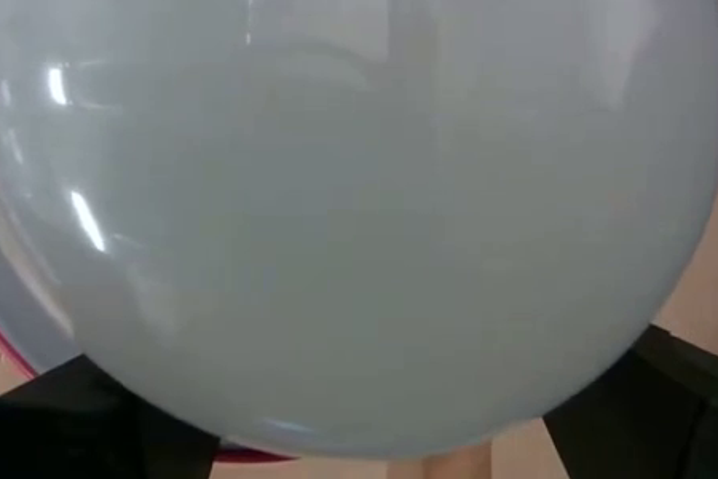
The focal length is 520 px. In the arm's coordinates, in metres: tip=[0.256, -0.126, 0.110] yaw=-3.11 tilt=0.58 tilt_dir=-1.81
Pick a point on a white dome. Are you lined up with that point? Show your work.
White dome: pixel (343, 125)
Where the gripper would land: (379, 291)
Gap right in the image ≈ -0.020 m
Gap up in the image ≈ 0.015 m
Image right, in the arm's axes = (cos(yaw), sin(yaw)) = (cos(-3.11), sin(-3.11)) = (-1.000, -0.032)
Image up, in the arm's axes = (-sin(yaw), cos(yaw)) = (0.032, -1.000)
Move = gap right · image right + gap up · image up = -0.020 · (-1.000, -0.032) + 0.015 · (0.032, -1.000) = (0.020, -0.014) m
New position = tip + move = (0.256, -0.126) + (0.020, -0.014) = (0.276, -0.140) m
Distance to move = √(0.020² + (-0.014)²) = 0.024 m
Lined up (within 0.02 m)? 0.024 ≥ 0.02, so no
